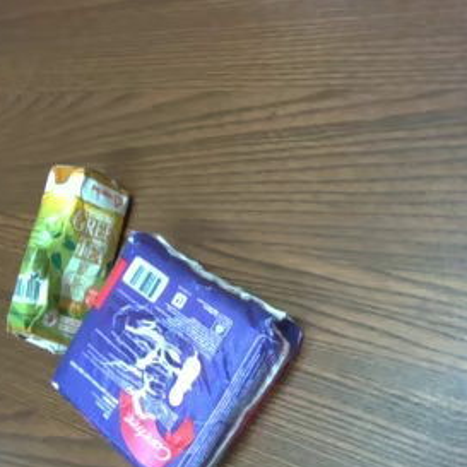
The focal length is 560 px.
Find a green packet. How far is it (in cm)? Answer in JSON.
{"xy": [67, 260], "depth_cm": 41.7}
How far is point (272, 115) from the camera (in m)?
0.406
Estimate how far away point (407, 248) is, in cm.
34.0
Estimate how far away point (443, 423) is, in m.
0.311
